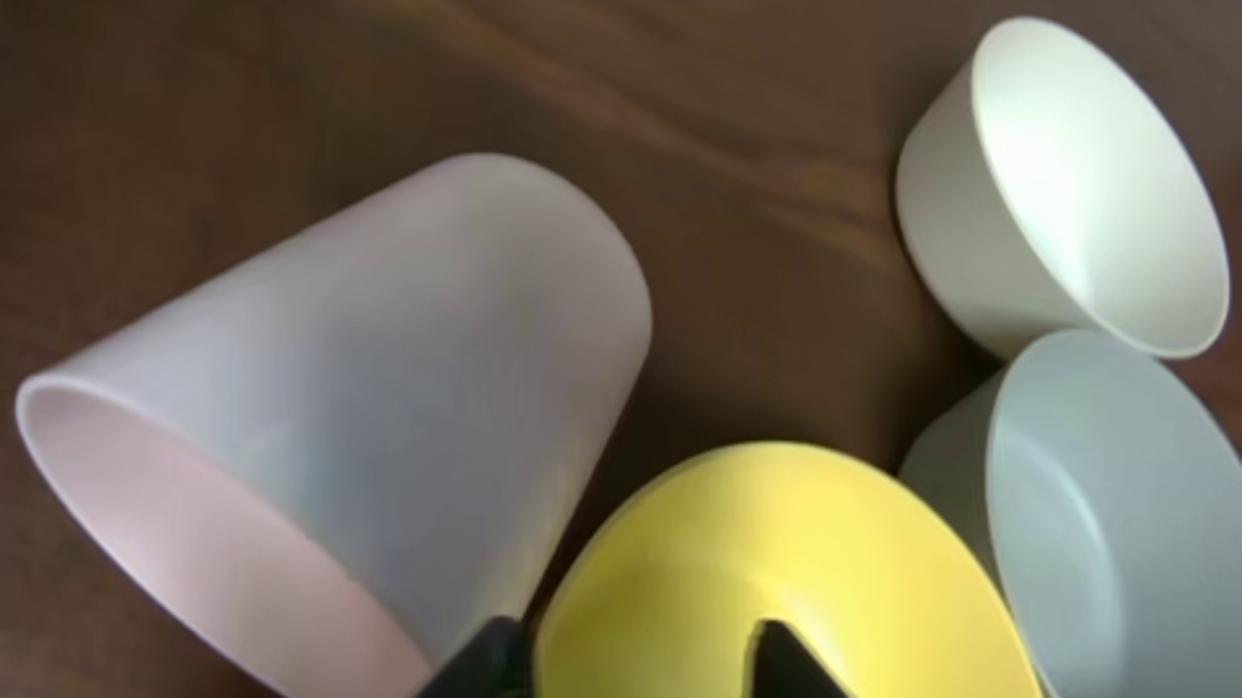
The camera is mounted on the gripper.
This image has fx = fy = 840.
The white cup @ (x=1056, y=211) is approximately 11.1 centimetres in width.
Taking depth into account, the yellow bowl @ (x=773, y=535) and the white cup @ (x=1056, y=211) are 20.8 centimetres apart.
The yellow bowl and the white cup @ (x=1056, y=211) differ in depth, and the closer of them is the yellow bowl.
